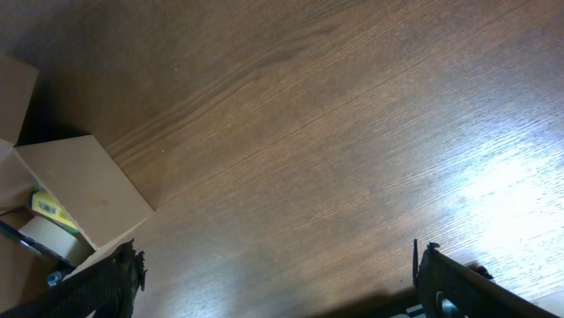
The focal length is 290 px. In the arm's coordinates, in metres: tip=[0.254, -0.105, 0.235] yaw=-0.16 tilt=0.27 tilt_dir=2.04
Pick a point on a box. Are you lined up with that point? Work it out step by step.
Box: pixel (84, 185)
Where the gripper would land: (315, 144)
Gap right in the image ≈ -0.259 m
Gap up in the image ≈ -0.045 m
Image right, in the arm's axes = (cos(yaw), sin(yaw)) = (cos(-0.16), sin(-0.16)) = (0.987, -0.159)
Image up, in the arm's axes = (-sin(yaw), cos(yaw)) = (0.159, 0.987)
Move = gap right × image right + gap up × image up = -0.259 × (0.987, -0.159) + (-0.045) × (0.159, 0.987) = (-0.263, -0.003) m
Goal = tip + move = (0.254, -0.105) + (-0.263, -0.003) = (-0.009, -0.108) m
Length of the move = √((-0.263)² + (-0.003)²) = 0.263 m
Lined up (within 0.02 m)? 0.263 ≥ 0.02, so no
